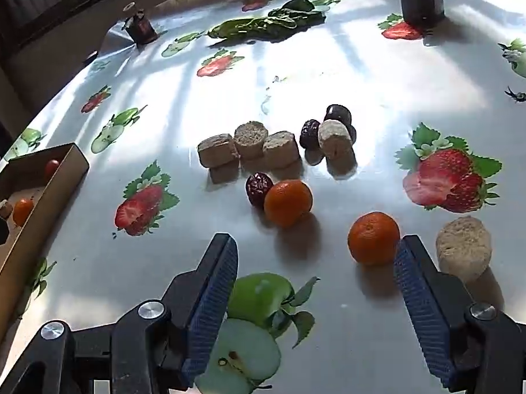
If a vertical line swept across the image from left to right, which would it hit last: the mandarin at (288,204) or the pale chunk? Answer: the pale chunk
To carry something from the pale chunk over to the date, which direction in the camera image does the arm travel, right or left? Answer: left
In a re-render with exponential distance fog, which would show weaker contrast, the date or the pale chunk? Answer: the date
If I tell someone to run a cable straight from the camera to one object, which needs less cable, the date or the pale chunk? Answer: the pale chunk
